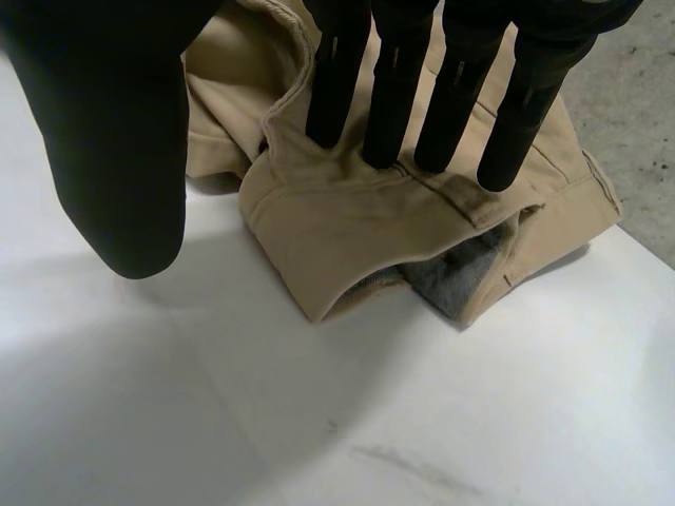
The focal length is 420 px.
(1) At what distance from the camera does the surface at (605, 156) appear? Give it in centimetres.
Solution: The depth is 50.0cm.
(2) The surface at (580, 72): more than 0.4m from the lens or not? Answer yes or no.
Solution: yes
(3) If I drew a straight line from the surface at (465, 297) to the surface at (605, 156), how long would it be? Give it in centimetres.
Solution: It's about 37.4cm.
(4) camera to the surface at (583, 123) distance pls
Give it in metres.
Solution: The camera is 0.508m from the surface at (583, 123).
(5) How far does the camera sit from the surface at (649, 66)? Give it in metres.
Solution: The depth is 0.457m.
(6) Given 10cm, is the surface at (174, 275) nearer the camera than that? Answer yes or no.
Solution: no
